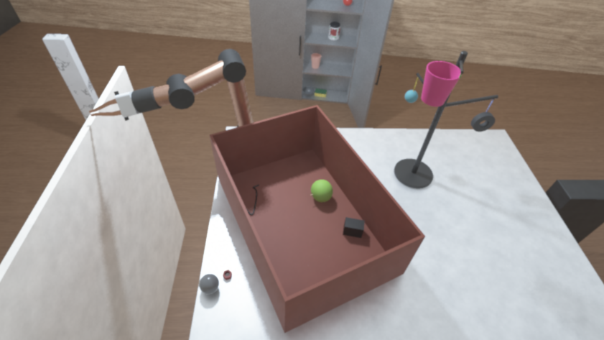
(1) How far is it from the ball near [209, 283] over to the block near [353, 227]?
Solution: about 0.467 m
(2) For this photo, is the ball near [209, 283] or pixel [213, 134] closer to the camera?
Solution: the ball near [209, 283]
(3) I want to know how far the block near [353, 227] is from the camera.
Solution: about 1.110 m
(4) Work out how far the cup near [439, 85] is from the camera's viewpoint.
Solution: about 0.863 m
